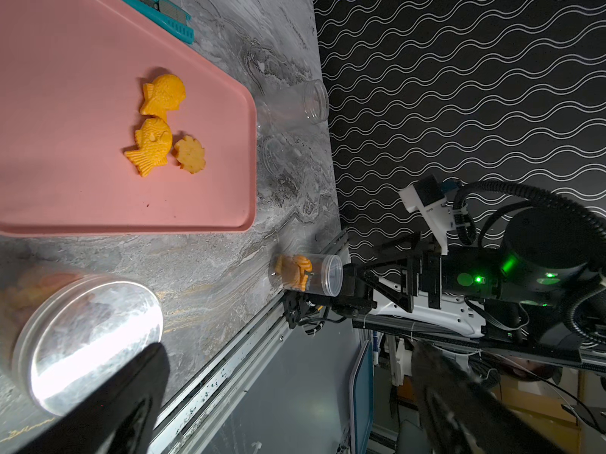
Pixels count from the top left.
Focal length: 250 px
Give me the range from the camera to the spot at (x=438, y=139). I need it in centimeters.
65.1 cm
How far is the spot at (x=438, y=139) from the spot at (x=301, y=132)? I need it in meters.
0.354 m
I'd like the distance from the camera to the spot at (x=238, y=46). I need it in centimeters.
39.4 cm
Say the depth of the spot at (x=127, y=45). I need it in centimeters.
24.7 cm
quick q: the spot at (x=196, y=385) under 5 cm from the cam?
no
